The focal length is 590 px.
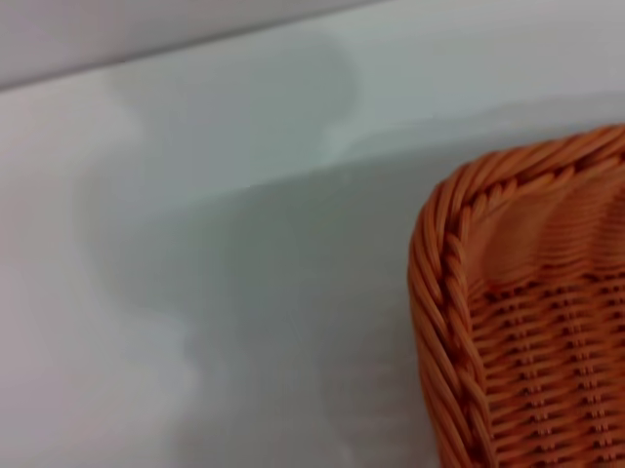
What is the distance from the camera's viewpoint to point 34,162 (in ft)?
1.09

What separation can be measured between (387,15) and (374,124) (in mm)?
62

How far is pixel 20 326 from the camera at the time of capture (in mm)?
317

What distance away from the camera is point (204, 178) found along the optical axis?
32.4 cm

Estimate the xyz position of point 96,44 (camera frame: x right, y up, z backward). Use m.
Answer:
(-0.117, 0.107, -0.335)

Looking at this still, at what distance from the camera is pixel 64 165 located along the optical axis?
33.1 cm

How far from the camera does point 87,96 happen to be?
33.6 centimetres

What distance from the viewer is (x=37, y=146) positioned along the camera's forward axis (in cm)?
33.4

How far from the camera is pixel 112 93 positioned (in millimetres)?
336

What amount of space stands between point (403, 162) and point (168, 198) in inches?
5.05

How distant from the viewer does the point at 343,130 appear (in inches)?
12.66

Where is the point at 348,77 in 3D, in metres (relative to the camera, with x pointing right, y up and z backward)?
(0.023, 0.087, -0.326)

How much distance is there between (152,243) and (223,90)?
9.3 cm

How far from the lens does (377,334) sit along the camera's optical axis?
303mm

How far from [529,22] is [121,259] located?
25.3 centimetres

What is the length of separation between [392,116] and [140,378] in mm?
191

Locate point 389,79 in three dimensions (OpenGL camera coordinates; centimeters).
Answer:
(4.5, 8.5, -32.4)

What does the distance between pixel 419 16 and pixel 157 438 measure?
0.26 m
